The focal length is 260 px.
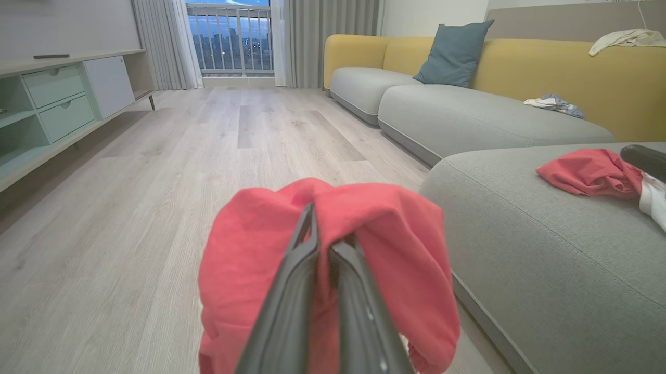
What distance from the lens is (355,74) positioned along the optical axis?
2.283m

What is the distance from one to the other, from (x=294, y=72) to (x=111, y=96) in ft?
8.406

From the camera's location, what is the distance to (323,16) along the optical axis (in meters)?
3.493

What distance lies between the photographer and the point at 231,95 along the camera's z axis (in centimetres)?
295.7

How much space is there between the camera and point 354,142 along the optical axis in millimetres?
1725

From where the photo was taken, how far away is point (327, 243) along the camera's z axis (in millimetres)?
86

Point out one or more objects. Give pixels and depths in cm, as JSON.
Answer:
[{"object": "seat", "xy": [519, 233], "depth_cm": 44.1}, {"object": "garment", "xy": [249, 249], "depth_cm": 10.7}]

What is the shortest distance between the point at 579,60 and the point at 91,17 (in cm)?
334.5

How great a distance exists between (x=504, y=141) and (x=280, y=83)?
3.421 meters

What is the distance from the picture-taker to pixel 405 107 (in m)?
1.567

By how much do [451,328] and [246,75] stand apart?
411.3 cm

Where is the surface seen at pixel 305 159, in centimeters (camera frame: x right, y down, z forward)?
(-14.2, -10.8, 145.3)

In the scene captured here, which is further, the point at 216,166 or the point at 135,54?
the point at 135,54

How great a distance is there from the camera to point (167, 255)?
0.770 metres

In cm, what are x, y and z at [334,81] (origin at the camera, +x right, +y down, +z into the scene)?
(4.5, -106.1, 280.1)

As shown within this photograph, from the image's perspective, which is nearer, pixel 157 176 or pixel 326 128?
pixel 157 176

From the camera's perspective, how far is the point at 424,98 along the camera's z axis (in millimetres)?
1431
